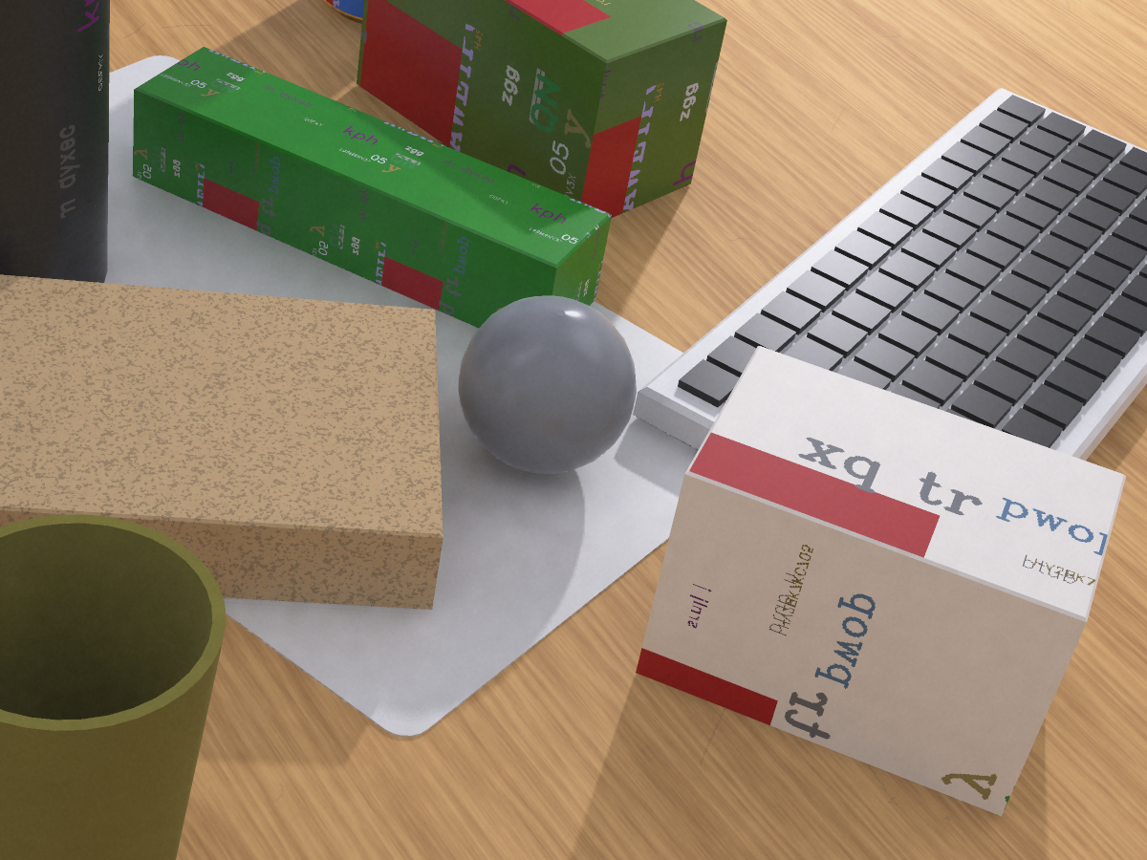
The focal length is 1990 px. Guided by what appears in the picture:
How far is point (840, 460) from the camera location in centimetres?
54.7

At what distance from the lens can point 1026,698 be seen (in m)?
0.532

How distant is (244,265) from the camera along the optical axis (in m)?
0.708

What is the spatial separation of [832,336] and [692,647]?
173mm

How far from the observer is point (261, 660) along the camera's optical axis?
563mm

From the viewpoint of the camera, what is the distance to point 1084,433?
68.3 cm

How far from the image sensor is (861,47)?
0.916 m

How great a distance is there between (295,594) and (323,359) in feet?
0.272

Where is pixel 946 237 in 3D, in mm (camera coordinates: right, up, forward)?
(143, 74, 763)

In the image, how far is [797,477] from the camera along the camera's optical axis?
0.538 m

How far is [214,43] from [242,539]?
0.331 m

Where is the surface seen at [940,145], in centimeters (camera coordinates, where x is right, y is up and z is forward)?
(15.2, 11.8, 82.4)

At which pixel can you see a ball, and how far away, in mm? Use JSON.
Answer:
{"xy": [547, 384], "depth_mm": 606}

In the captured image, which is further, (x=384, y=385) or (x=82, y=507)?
(x=384, y=385)

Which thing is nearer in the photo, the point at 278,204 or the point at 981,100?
the point at 278,204

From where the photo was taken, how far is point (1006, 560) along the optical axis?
20.64 inches

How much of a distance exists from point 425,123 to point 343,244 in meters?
0.107
